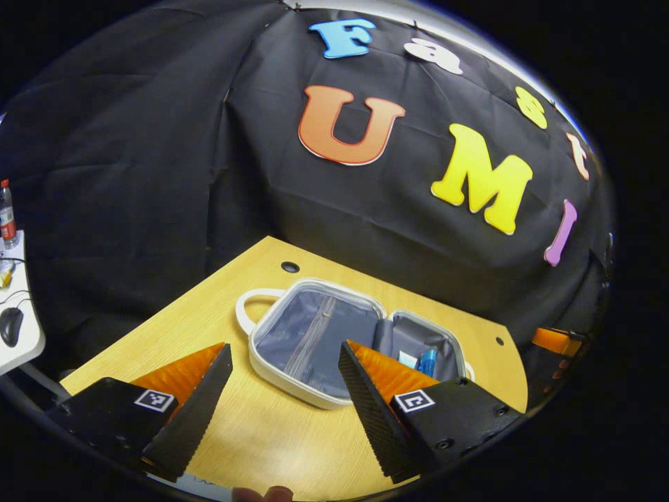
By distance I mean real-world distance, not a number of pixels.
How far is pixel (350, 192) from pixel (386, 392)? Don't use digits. Sixty centimetres.
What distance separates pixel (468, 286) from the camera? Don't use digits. Sixty-six centimetres.
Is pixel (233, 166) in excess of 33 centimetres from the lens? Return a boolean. True
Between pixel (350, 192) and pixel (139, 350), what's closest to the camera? Pixel (139, 350).
